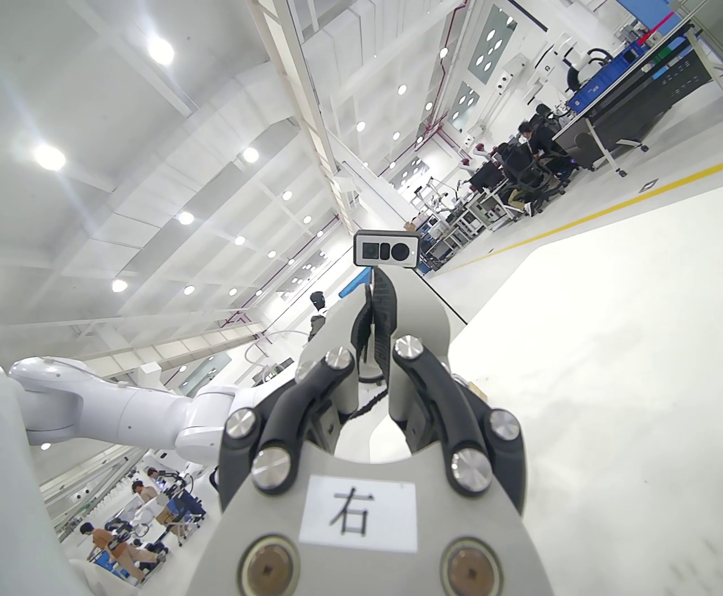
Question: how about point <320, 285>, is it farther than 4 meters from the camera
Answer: Yes

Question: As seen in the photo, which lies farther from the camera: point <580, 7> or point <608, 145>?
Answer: Point <580, 7>

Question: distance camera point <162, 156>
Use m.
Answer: 3.0 meters

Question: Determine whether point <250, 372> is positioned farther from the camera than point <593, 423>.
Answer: Yes

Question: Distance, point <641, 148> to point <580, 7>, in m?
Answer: 3.3 meters

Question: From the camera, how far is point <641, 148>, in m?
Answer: 2.4 meters

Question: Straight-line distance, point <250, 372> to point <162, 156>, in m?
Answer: 4.7 meters

